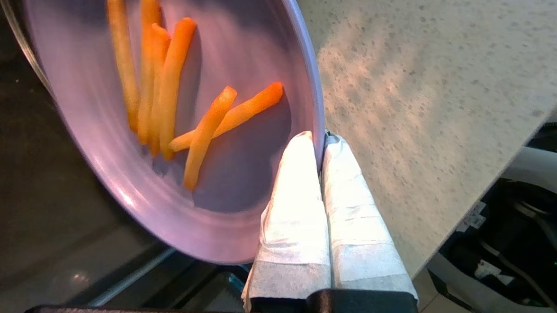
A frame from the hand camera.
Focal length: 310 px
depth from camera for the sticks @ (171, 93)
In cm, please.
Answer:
around 17.0 centimetres
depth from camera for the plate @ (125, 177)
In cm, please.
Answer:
around 20.9 centimetres
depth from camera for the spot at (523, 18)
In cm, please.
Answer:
around 18.7 centimetres
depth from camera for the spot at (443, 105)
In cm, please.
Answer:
around 22.1 centimetres
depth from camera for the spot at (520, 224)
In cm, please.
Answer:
around 76.0 centimetres
